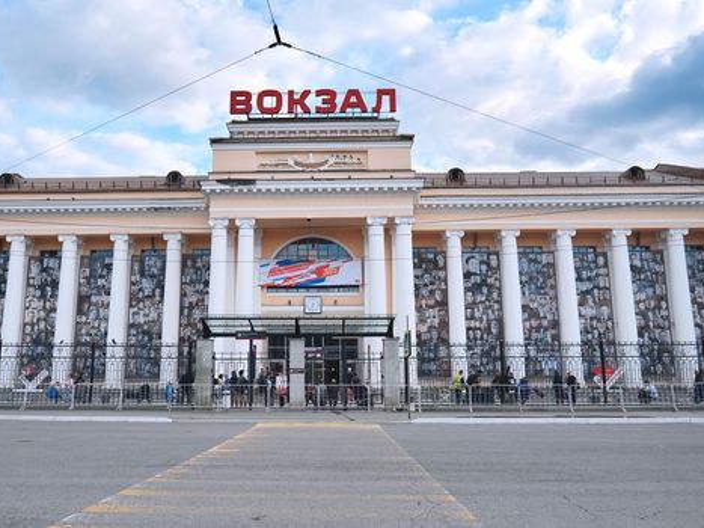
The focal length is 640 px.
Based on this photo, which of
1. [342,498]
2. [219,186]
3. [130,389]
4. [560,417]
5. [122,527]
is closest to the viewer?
[122,527]

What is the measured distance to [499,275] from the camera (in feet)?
117

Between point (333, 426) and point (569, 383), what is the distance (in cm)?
1240

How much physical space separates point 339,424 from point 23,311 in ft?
80.3

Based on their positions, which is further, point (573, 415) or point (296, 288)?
point (296, 288)

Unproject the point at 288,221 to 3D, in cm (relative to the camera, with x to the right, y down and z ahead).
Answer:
(-339, -229, 3376)

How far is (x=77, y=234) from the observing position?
1362 inches

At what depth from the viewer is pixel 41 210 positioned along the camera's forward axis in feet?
113

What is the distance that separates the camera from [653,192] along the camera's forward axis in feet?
116

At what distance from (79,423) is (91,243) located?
1984cm

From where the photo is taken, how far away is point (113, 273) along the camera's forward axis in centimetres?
3412

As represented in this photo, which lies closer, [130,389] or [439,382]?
[130,389]

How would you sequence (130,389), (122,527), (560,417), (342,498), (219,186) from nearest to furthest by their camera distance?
(122,527) < (342,498) < (560,417) < (130,389) < (219,186)

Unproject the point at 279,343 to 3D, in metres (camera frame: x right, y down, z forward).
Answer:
(-3.95, 4.30, 34.41)

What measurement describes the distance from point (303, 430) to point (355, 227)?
2016cm

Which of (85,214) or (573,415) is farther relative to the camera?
(85,214)

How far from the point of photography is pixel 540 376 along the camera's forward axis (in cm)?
3349

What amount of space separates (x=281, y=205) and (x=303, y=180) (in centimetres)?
179

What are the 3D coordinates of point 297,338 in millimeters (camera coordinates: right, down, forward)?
(-2109, 2884, 24508)

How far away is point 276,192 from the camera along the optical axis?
32.9 meters

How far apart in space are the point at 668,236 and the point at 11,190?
3645cm

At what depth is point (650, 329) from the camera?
3535cm

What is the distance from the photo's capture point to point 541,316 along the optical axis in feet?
116
